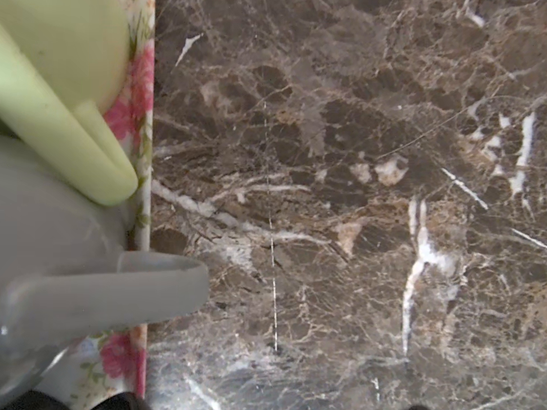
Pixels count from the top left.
How far is pixel 444,328 from where the picture was taken in millimetres?
Answer:
196 millimeters from the camera.
Does pixel 449,185 appear closer to the camera than pixel 163,187 in this picture?
Answer:
no
Between pixel 6,66 and pixel 428,283, which is further from where the shot was taken?
Answer:
Probably pixel 428,283.
Checking: how far is pixel 282,39 from my camera right now in millimetres?
Answer:
179 millimeters, roughly.
Pixel 259,344 is how far from the camera in millimetres?
Answer:
The depth is 176 millimeters.
